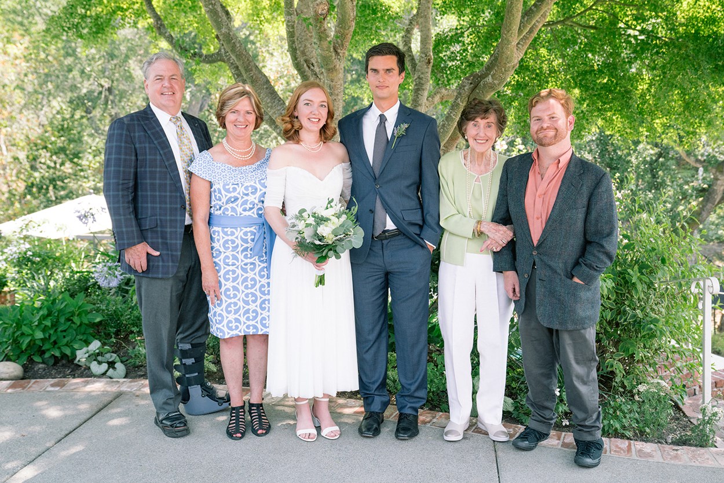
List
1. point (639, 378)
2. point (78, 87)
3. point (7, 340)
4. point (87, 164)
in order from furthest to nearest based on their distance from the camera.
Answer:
point (78, 87), point (87, 164), point (7, 340), point (639, 378)

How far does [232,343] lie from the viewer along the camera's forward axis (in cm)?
391

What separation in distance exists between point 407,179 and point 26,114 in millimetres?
17428

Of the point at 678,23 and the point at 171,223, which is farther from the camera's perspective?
the point at 678,23

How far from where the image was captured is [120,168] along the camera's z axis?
3.71m

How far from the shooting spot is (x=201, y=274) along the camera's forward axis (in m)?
4.11

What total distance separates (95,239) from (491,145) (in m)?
6.00

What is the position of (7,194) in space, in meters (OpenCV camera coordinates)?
(-9.99, -1.31, 17.08)

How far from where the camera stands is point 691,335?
4.44 m

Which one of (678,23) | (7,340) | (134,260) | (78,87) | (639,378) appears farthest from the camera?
(78,87)

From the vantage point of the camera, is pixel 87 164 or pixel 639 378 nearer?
pixel 639 378

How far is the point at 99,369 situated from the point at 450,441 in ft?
9.87

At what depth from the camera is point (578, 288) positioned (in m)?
3.40

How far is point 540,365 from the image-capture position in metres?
3.71

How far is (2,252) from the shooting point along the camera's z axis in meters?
8.13

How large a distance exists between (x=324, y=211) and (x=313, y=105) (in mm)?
700

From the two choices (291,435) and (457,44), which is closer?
(291,435)

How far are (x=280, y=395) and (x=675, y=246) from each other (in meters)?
3.08

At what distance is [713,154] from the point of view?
1630 cm

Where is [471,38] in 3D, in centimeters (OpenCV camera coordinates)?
(135, -250, 747)

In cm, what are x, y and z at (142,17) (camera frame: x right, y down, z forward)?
(-297, -302, 820)

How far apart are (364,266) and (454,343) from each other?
74cm

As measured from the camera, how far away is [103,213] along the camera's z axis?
8.10 m
